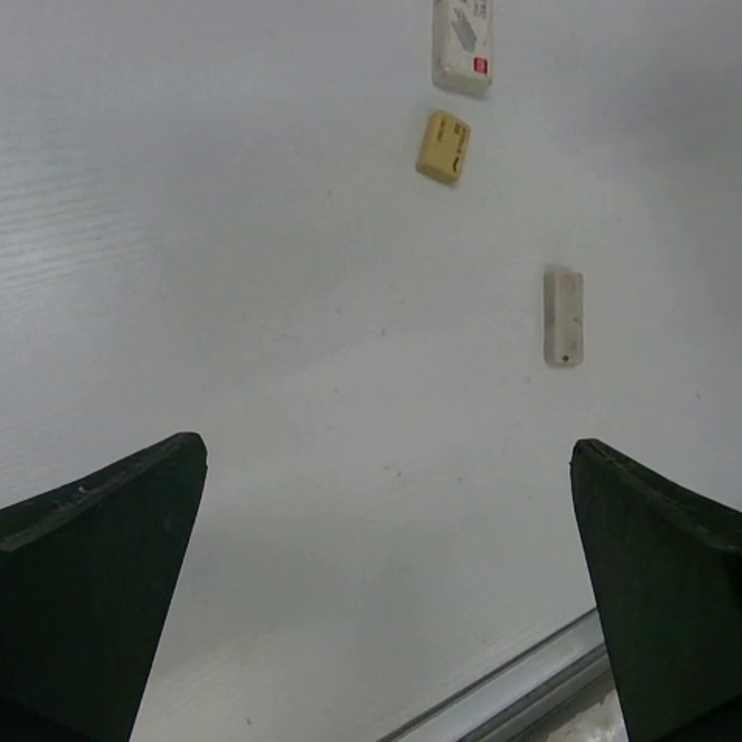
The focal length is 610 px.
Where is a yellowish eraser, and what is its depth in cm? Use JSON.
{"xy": [446, 140], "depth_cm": 32.0}
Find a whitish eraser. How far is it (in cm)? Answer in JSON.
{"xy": [455, 75], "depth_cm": 32.6}
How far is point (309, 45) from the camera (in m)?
0.302
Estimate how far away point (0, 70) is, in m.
0.245
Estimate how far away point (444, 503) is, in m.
0.321
